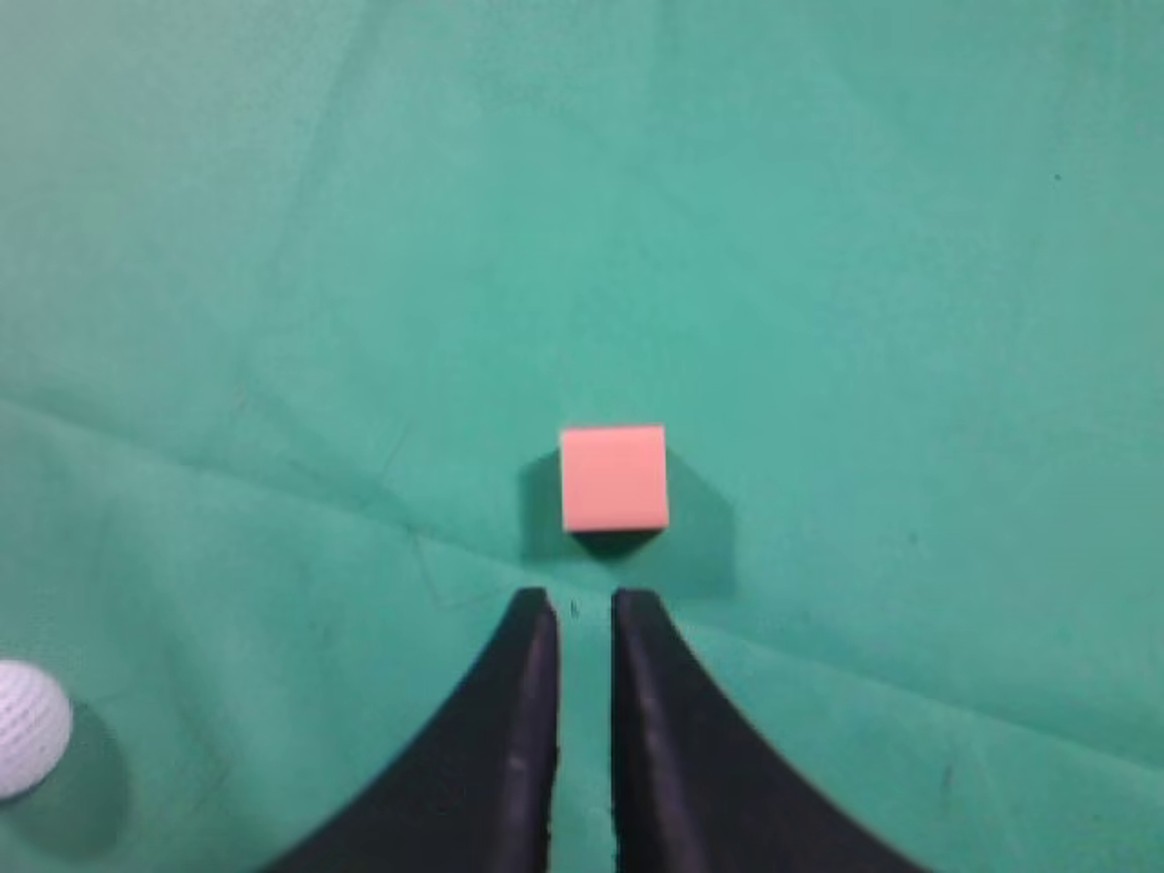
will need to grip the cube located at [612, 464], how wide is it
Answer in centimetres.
3.0 cm
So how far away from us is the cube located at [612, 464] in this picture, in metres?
0.261 m
